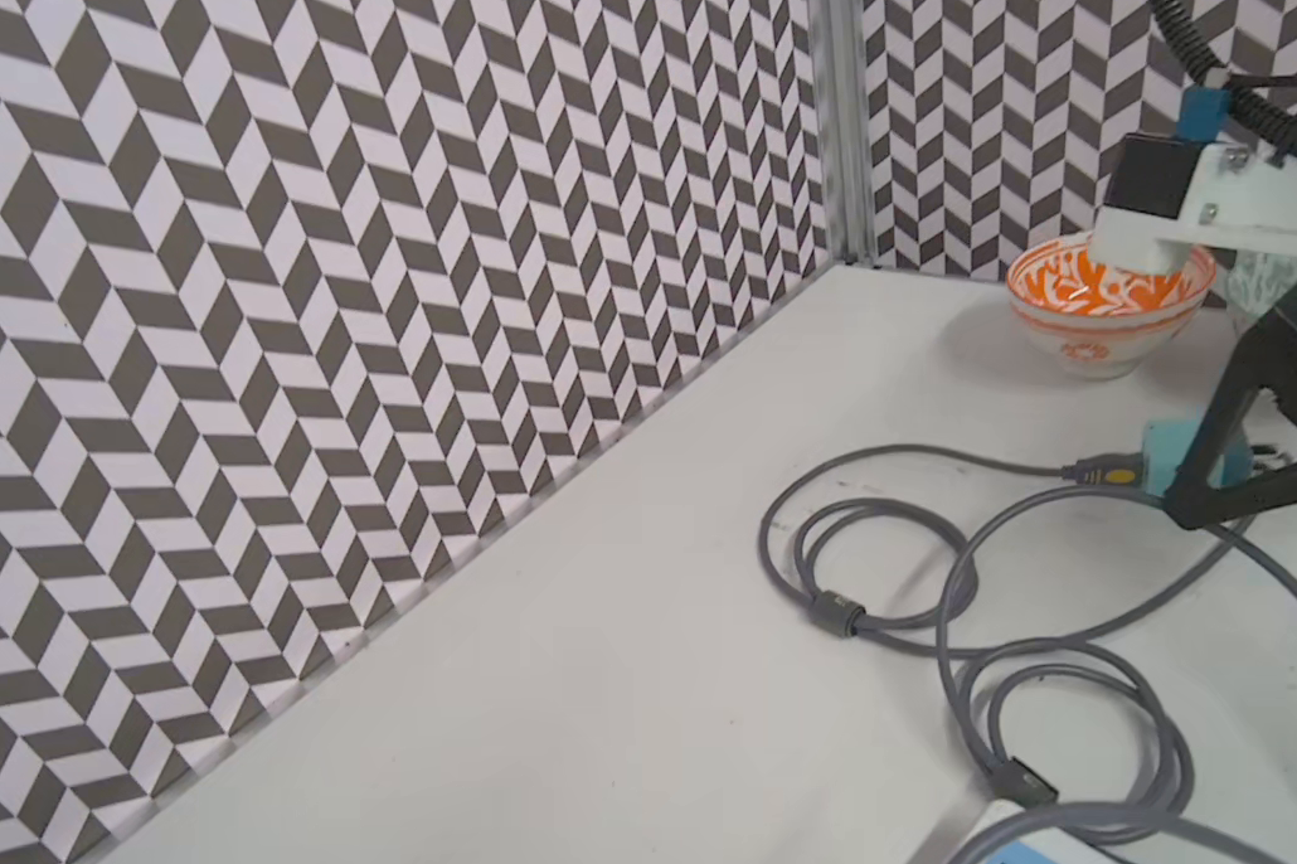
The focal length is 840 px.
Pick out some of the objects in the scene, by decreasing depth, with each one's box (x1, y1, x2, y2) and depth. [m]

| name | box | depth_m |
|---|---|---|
| gray cable | [757, 442, 1229, 657] | 0.503 |
| orange patterned bowl | [1007, 236, 1218, 379] | 0.501 |

